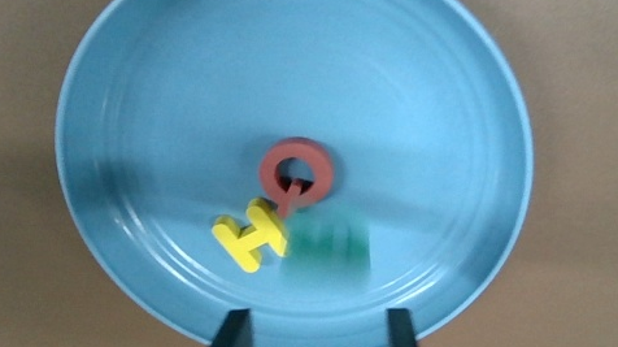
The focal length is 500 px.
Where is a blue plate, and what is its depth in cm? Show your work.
Pixel: (195, 70)
Endpoints: (64, 82), (524, 215)
Apparent size = √((524 - 64)² + (215 - 82)²) = 479 px
Physical size ≈ 19.4 cm
Distance = focal length × physical size / apparent size = 500 × 19.4 / 479 = 20.3 cm
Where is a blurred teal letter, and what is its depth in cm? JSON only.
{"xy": [329, 246], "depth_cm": 24.2}
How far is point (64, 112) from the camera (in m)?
0.199
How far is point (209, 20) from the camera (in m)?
0.198
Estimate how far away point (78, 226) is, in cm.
21.9
